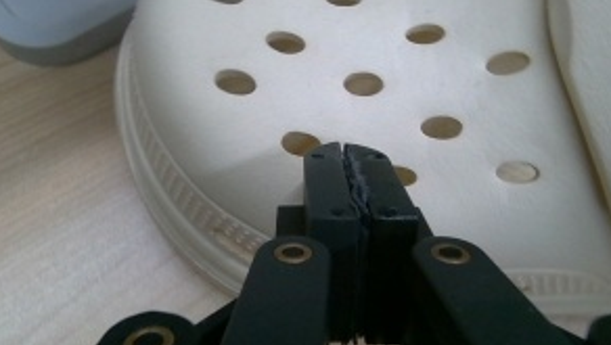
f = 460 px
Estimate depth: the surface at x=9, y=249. 0.144 m
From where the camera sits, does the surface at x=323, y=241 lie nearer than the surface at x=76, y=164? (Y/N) Y
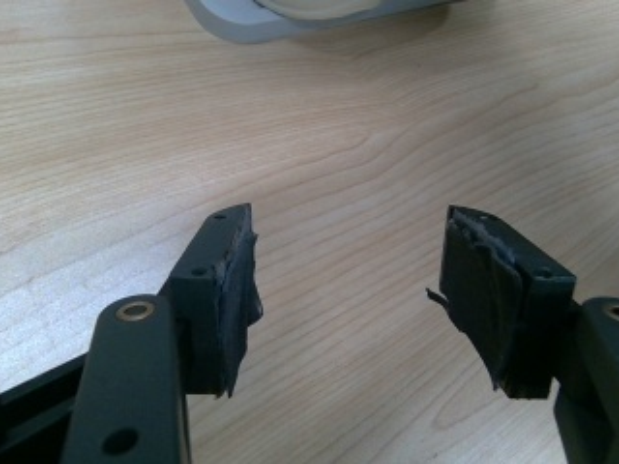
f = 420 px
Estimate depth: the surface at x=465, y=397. 0.180 m
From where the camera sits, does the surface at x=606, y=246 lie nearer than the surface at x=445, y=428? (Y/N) N
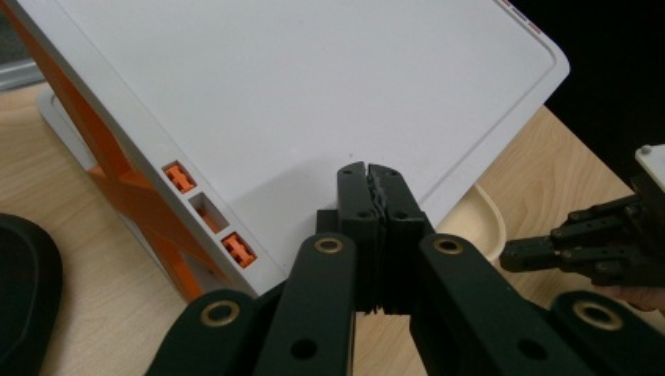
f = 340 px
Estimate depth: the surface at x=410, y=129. 0.140 m
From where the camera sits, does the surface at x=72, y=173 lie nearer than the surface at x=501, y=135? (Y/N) N
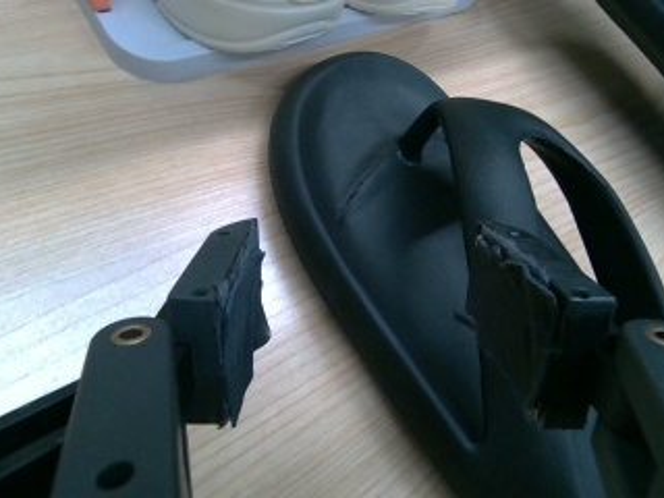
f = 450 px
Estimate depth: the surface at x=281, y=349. 0.165 m
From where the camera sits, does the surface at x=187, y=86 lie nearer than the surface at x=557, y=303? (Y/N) N
